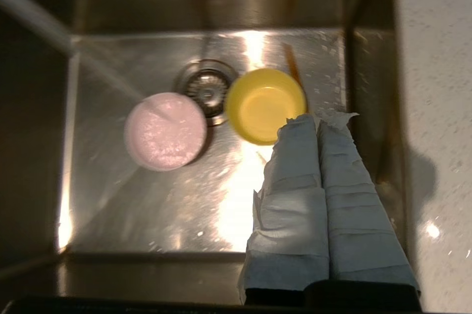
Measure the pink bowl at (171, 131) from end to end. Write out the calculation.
True size ≈ 12.5 cm
Edges: (125, 131), (206, 131)
Apparent size = 206 - 125 = 81 px
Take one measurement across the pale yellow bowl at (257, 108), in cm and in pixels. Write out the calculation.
True size ≈ 12.1 cm
Edges: (235, 130), (290, 76)
Apparent size = √((290 - 235)² + (130 - 76)²) = 77 px
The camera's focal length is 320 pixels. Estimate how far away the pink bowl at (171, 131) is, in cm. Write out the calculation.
Depth = focal length · true size / apparent size = 320 · 12.5 / 81 = 49.4 cm
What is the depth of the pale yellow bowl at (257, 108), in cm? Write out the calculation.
Depth = focal length · true size / apparent size = 320 · 12.1 / 77 = 50.3 cm
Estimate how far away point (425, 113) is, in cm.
30.4
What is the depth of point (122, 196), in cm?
52.1
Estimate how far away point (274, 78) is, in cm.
50.4
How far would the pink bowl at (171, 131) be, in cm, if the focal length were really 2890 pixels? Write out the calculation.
Depth = focal length · true size / apparent size = 2890 · 12.5 / 81 = 446.0 cm
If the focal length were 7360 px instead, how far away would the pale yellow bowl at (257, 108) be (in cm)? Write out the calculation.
Depth = focal length · true size / apparent size = 7360 · 12.1 / 77 = 1156.6 cm
